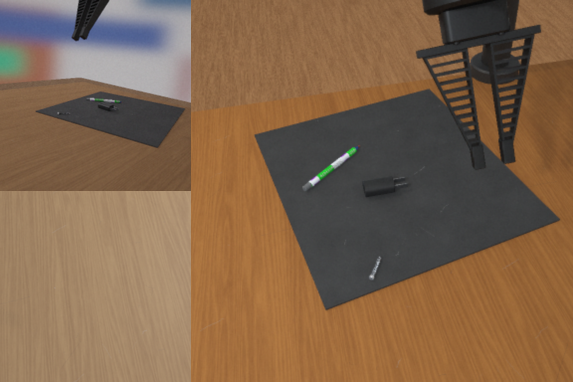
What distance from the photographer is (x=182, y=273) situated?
14.75 inches

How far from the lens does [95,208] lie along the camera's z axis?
45.6 centimetres

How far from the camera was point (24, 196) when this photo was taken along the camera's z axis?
499 millimetres

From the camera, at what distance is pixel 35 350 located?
35.5 cm

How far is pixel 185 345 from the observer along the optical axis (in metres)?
0.326

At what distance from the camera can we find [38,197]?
49.1cm

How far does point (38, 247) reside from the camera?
43.8 centimetres

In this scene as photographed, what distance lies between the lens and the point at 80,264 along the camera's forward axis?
16.09 inches

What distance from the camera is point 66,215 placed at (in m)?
0.459
